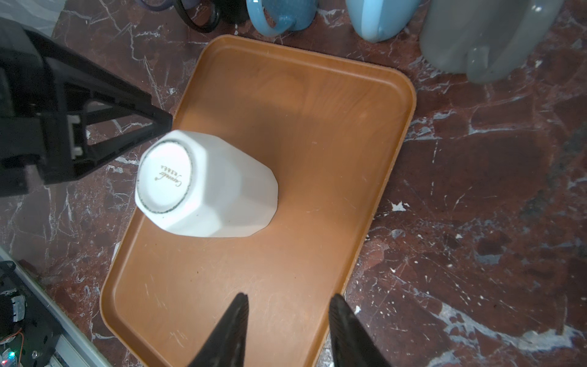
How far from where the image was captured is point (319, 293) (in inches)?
7.99

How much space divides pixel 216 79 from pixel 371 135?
211 mm

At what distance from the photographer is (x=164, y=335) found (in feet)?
0.807

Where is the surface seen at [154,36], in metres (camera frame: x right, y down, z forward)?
(-0.211, -0.225, 0.332)

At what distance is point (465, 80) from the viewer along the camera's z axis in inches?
7.74

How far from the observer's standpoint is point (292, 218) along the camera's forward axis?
22.1 centimetres

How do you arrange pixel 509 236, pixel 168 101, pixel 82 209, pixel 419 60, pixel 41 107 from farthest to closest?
1. pixel 82 209
2. pixel 168 101
3. pixel 419 60
4. pixel 509 236
5. pixel 41 107

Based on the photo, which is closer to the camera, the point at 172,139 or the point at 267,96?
the point at 172,139

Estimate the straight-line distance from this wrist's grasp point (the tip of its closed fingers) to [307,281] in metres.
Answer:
0.123

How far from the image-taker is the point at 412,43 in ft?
0.704

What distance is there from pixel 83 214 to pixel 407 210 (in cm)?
44.8

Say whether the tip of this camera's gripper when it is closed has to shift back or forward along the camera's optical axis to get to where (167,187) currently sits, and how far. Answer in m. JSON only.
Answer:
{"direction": "forward", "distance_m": 0.042}

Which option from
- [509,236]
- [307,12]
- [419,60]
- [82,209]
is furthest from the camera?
[82,209]

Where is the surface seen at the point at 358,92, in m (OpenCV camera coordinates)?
(0.078, -0.093, 0.220)

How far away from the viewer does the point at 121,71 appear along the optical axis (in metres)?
0.343

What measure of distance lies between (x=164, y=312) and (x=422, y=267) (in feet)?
0.946

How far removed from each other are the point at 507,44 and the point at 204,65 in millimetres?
301

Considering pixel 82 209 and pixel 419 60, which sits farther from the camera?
pixel 82 209

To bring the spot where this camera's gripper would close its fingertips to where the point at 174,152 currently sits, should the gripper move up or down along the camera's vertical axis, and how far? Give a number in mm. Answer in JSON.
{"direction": "up", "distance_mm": 71}

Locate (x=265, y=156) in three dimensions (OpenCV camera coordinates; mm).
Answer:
(-23, -32, 241)

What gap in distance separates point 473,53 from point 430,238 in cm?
14.8

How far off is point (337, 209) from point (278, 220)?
2.51 inches

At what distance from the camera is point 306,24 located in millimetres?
247

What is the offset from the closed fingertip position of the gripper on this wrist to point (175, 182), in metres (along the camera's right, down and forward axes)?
(-0.071, -0.052, 0.040)

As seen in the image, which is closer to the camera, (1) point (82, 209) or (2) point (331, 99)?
(2) point (331, 99)

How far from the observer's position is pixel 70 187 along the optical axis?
340 mm

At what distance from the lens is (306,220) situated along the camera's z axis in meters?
0.217
